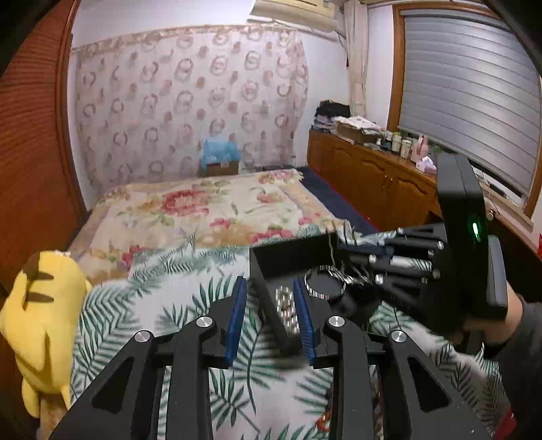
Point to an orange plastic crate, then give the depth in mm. no orange plastic crate in this image
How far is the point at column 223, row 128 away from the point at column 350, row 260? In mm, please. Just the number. 1958
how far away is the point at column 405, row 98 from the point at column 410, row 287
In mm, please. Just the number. 2079
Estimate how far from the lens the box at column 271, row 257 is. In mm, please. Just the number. 273
